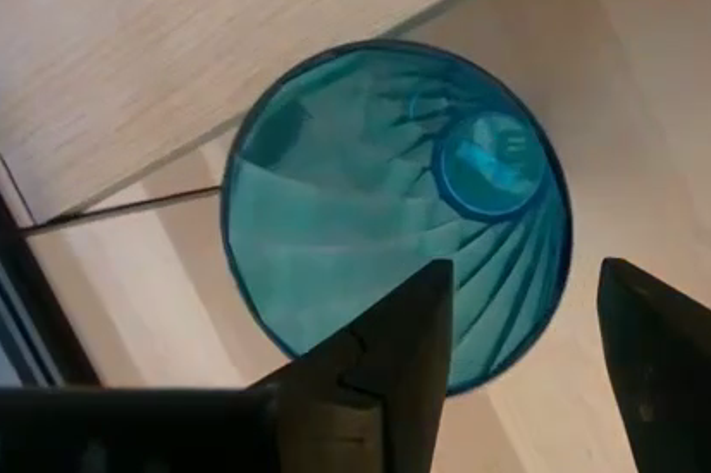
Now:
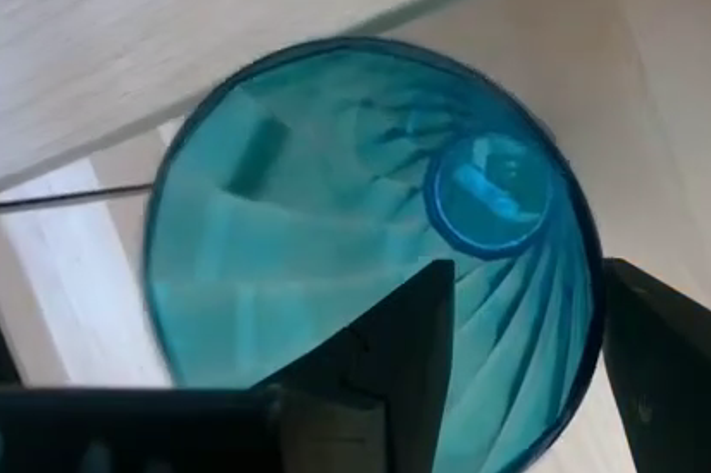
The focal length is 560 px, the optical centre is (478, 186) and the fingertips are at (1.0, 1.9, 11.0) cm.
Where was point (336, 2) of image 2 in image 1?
[358, 19]
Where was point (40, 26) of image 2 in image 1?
[132, 61]
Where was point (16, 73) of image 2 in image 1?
[116, 101]
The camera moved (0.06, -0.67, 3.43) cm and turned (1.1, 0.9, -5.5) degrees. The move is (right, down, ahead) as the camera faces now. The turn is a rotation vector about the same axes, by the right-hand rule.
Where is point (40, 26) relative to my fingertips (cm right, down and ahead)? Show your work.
Match in image 1: (132, 61)
Lens distortion: small
Without the rotation = (132, 61) rotated by (-1.1, -0.9, 5.5) degrees = (135, 38)
Disparity in x = 135 - 40 = 95 px
Pixels from centre = 135 - 478 = -343 px
Depth = (focal length * move right - pixels from centre * move ahead) / disparity = (560 * 0.06 - (-343) * 3.43) / 95 = (33.6 - (-1176.49)) / 95 = 1210.09 / 95 = 12.7 cm
Right of the camera: about -10.1 cm
Down from the camera: about -3.7 cm
Offset = (right, down, depth) - fingertips = (-10.1, -3.7, 12.7) - (1.0, 1.9, 11.0) = (-11.1, -5.6, 1.7) cm
Would the fingertips close on that exact spot? no
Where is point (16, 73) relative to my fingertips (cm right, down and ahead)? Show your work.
Match in image 1: (116, 101)
Lens distortion: small
Without the rotation = (116, 101) rotated by (-1.1, -0.9, 5.5) degrees = (114, 76)
Disparity in x = 114 - 16 = 98 px
Pixels from centre = 114 - 478 = -364 px
Depth = (focal length * move right - pixels from centre * move ahead) / disparity = (560 * 0.06 - (-364) * 3.43) / 98 = (33.6 - (-1248.52)) / 98 = 1282.12 / 98 = 13.1 cm
Right of the camera: about -11.0 cm
Down from the camera: about -2.7 cm
Offset = (right, down, depth) - fingertips = (-11.0, -2.7, 13.1) - (1.0, 1.9, 11.0) = (-12.0, -4.6, 2.1) cm
Would the fingertips close on that exact spot? no
